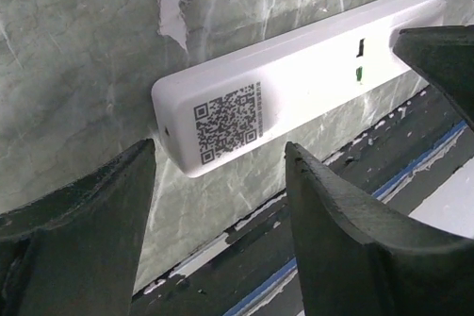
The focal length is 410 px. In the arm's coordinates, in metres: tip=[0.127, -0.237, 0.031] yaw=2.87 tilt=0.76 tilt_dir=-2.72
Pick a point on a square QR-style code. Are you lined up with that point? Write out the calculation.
Square QR-style code: pixel (229, 124)
Going straight down, the gripper lands at: (217, 148)
Gap right in the picture ≈ 0.005 m
Gap up in the picture ≈ 0.009 m
Picture right, in the arm's axes = (cos(yaw), sin(yaw)) = (cos(2.87), sin(2.87)) = (-0.963, 0.268)
Picture up, in the arm's axes = (-sin(yaw), cos(yaw)) = (-0.268, -0.963)
Move = gap right · picture right + gap up · picture up = 0.005 · (-0.963, 0.268) + 0.009 · (-0.268, -0.963) = (-0.007, -0.007) m
Goal = tip + move = (0.127, -0.237) + (-0.007, -0.007) = (0.120, -0.244) m
Length of the move = √((-0.007)² + (-0.007)²) = 0.010 m
Lined up (within 0.02 m)? 0.010 < 0.02, so yes
